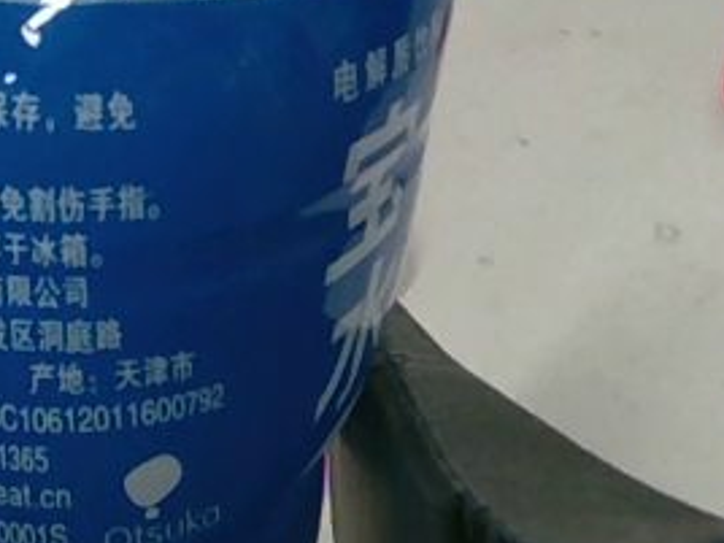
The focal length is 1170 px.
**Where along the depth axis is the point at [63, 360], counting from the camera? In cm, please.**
8.0 cm.

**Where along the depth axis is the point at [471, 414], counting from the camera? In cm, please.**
9.9 cm.

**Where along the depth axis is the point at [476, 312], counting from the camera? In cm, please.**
31.2 cm.

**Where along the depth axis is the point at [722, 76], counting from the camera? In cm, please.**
33.2 cm.

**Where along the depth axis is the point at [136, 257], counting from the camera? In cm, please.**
7.6 cm.

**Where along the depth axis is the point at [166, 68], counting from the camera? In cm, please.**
7.1 cm.

